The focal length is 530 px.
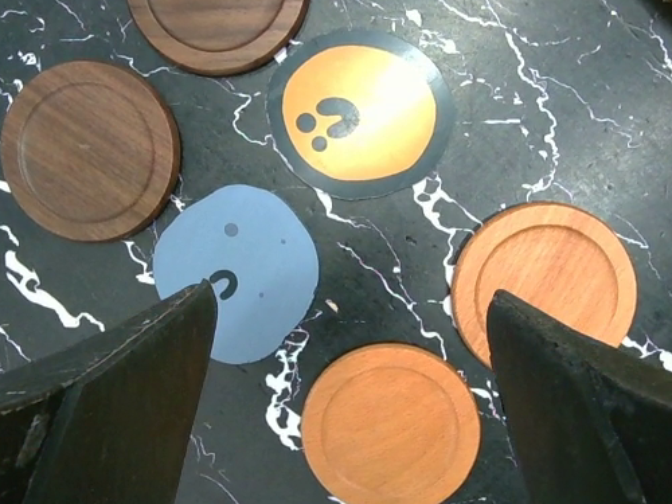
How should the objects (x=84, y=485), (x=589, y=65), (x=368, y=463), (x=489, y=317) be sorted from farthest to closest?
(x=368, y=463)
(x=589, y=65)
(x=489, y=317)
(x=84, y=485)

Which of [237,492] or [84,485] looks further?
[237,492]

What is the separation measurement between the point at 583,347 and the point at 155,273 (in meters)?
0.220

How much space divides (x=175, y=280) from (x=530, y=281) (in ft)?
0.578

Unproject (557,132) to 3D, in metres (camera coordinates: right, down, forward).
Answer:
(0.108, -0.058, 0.251)

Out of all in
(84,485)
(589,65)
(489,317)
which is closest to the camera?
(84,485)

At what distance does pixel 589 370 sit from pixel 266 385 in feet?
0.684

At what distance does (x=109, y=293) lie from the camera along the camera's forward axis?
275 mm

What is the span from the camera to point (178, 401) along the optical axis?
0.405 ft

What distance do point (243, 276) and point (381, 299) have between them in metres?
0.070

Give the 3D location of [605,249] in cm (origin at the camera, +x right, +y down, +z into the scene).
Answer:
(13.0, -0.1, 24.8)

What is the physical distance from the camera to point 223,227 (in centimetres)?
26.5

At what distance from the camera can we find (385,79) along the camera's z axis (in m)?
0.253

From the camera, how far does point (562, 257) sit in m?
0.251

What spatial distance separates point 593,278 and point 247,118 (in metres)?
0.186

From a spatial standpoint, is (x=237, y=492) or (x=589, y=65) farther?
(x=237, y=492)

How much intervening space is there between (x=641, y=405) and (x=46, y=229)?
0.272 m

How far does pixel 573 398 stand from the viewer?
89mm

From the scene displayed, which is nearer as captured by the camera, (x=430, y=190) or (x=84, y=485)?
(x=84, y=485)

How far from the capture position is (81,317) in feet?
0.909

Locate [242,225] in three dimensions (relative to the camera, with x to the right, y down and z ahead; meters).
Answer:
(-0.046, -0.013, 0.264)

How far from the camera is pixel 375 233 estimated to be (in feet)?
0.860

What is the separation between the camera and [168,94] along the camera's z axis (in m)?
0.261
